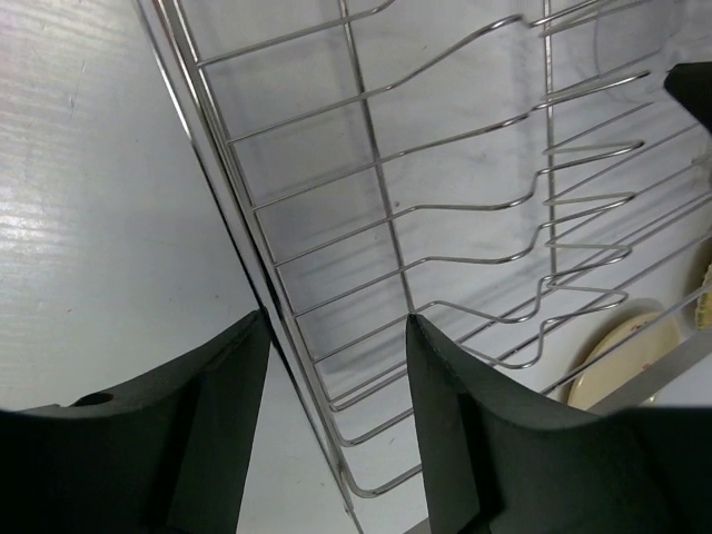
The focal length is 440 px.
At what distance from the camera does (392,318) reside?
10.95 inches

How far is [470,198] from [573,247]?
113 millimetres

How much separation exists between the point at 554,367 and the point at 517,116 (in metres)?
0.228

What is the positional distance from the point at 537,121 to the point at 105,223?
0.816ft

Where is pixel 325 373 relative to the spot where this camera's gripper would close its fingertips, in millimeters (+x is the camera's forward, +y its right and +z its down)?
(123, -12, 47)

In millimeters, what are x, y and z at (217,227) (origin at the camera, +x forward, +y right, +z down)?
(209, -66, -20)

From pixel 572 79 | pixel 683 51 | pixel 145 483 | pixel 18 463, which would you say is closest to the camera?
pixel 18 463

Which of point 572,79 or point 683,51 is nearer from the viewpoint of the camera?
point 572,79

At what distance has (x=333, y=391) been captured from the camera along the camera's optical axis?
28.0cm

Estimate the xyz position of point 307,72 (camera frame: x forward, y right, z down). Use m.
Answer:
(0.201, -0.022, -0.091)

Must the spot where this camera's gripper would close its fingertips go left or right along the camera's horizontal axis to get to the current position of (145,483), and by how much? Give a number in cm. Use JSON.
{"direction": "left", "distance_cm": 2.6}

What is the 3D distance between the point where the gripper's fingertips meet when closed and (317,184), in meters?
0.097

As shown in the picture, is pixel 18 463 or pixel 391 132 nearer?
pixel 18 463

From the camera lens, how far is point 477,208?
0.275 m

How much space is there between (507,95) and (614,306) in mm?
236

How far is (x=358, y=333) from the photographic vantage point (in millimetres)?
271

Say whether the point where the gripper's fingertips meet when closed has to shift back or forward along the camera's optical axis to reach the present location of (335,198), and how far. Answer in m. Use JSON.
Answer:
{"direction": "forward", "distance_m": 0.081}

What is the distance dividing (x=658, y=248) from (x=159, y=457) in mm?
438

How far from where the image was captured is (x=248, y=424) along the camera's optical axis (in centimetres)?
12.5

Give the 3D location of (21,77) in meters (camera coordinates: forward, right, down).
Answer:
(0.159, -0.122, -0.071)

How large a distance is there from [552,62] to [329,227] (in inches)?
6.59

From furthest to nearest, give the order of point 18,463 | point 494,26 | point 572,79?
point 572,79 → point 494,26 → point 18,463

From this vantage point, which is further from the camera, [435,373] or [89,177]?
[89,177]

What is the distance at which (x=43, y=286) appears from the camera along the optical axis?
0.612ft

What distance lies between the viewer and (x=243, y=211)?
212mm

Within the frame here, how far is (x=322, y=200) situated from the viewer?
0.746ft

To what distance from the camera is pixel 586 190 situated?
313mm
